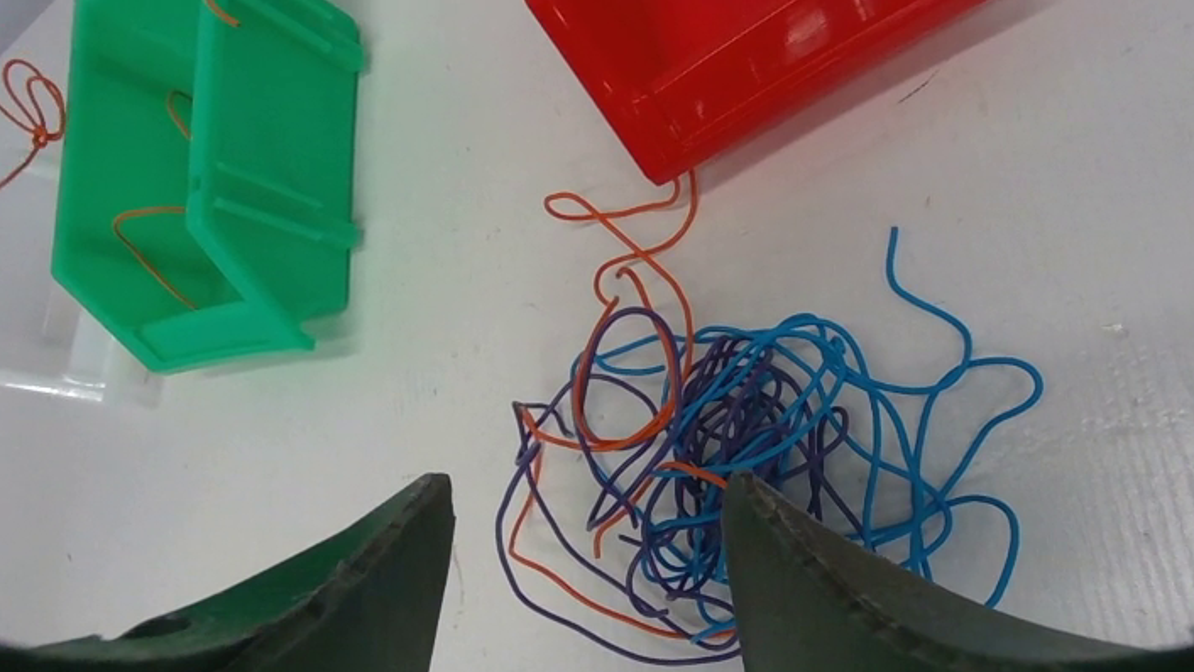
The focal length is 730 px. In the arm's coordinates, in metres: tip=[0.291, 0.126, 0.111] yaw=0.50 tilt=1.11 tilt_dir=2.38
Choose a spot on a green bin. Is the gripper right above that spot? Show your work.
Green bin: at (257, 78)
Going straight down, the gripper lands at: (759, 492)
Error right in the picture ≈ -0.184 m
Error up in the picture ≈ 0.171 m
Picture right, in the arm's axes = (cos(yaw), sin(yaw)) = (cos(0.50), sin(0.50)) = (0.878, 0.479)
Picture up, in the arm's axes = (-sin(yaw), cos(yaw)) = (-0.479, 0.878)
Move = error right × picture right + error up × picture up = -0.184 × (0.878, 0.479) + 0.171 × (-0.479, 0.878) = (-0.243, 0.062) m
Goal = tip + move = (0.291, 0.126) + (-0.243, 0.062) = (0.048, 0.188) m
Distance to move = √((-0.243)² + 0.062²) = 0.251 m
Lined up (within 0.02 m)? 0.251 ≥ 0.02, so no
